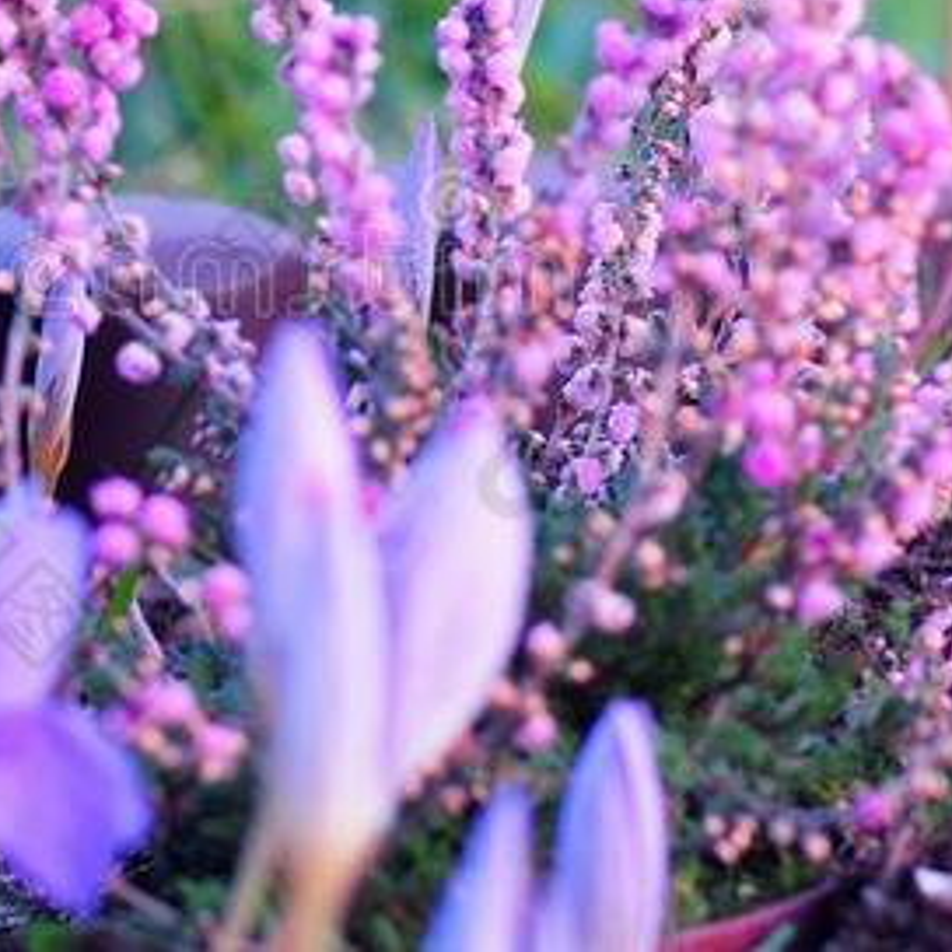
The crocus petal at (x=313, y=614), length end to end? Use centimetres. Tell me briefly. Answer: Roughly 6.2 centimeters.
